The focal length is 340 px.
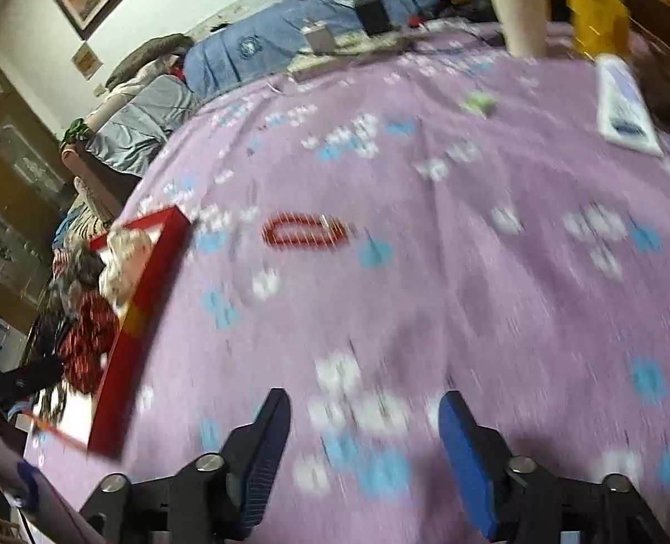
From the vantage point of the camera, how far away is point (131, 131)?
4.633ft

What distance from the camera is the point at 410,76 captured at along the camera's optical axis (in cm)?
37.0

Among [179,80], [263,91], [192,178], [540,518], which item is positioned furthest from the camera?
[179,80]

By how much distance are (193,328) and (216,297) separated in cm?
3.2

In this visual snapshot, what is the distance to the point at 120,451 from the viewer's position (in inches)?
8.55

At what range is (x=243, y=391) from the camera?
0.204 meters

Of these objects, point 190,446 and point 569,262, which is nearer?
point 569,262

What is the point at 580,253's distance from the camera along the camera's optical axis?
16.4 cm

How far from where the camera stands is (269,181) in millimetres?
338

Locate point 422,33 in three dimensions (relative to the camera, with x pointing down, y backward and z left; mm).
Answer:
(-412, -466, -135)

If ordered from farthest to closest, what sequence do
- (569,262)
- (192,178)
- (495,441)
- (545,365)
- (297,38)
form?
(297,38), (192,178), (569,262), (545,365), (495,441)

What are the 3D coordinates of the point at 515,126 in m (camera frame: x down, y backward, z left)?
(-0.130, -0.248, -0.151)

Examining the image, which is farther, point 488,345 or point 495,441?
point 488,345

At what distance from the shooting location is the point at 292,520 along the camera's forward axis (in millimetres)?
143

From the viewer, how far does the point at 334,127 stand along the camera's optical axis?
0.355 metres

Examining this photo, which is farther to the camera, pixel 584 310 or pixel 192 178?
pixel 192 178

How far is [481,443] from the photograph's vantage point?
0.079 metres

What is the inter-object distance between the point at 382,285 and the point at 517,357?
9.1cm

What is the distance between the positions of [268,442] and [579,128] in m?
0.316

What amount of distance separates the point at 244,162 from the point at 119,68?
6.270 feet

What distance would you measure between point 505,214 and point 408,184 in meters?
0.079

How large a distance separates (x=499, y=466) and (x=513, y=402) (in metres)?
0.083

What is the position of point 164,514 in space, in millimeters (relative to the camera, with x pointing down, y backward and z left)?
(56, -59, 43)
